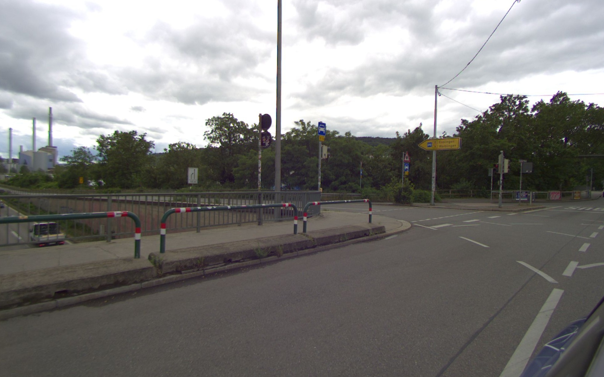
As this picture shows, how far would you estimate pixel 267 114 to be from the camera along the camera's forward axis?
9773mm

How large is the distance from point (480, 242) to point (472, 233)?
164 cm

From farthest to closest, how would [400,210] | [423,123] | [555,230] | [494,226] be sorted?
[423,123] → [400,210] → [494,226] → [555,230]

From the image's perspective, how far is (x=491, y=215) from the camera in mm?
15791

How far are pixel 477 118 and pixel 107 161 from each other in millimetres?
72778

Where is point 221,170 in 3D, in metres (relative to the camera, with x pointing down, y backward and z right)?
(-2.58, -48.05, -11.92)

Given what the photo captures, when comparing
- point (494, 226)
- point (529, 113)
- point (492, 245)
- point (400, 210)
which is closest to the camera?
point (492, 245)

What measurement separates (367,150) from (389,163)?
6326 millimetres

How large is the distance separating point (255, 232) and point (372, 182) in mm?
28304

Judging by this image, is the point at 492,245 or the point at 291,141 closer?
the point at 492,245

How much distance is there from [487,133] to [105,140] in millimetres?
73138

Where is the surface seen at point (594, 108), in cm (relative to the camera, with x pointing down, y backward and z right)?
(-996, -4321, 3773)

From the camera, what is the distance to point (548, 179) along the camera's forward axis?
139 ft

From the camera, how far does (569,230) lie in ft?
35.8

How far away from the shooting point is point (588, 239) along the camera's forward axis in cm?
902

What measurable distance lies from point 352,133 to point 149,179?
38046 mm

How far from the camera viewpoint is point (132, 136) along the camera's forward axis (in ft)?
202

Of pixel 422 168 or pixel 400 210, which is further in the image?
pixel 422 168

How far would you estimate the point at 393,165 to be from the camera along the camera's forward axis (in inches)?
1445

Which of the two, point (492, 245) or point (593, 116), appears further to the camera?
point (593, 116)

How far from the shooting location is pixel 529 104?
4302 centimetres

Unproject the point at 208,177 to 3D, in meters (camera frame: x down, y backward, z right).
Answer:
(-1.52, -47.02, -13.52)

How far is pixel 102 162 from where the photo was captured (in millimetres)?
71834
